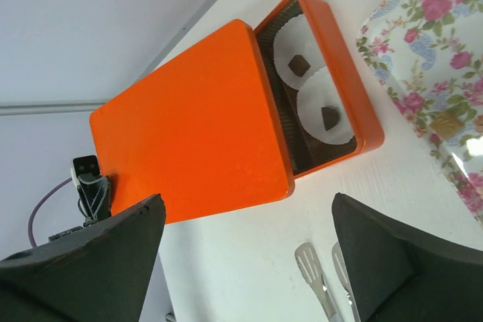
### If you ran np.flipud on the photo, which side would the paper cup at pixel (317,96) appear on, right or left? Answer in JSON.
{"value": "right"}

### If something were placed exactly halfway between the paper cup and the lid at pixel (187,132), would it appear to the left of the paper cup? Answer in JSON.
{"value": "yes"}

